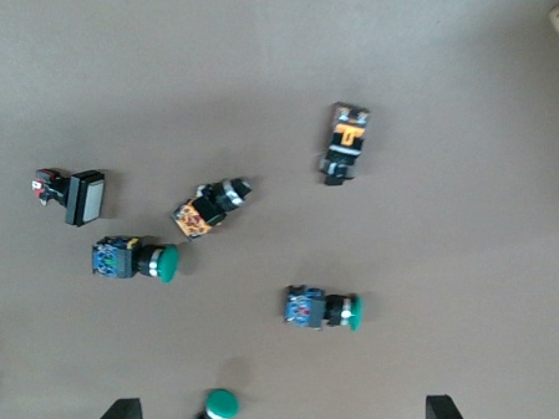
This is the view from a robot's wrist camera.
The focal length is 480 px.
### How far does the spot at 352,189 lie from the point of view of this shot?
That's 48.0 centimetres.

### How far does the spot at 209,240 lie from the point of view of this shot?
That's 50.6 centimetres.

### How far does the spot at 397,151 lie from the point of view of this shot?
That's 46.5 centimetres.

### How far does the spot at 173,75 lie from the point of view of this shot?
That's 46.1 centimetres.

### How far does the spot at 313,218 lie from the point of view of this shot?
That's 49.2 centimetres.

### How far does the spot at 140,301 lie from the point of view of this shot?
That's 53.3 centimetres.

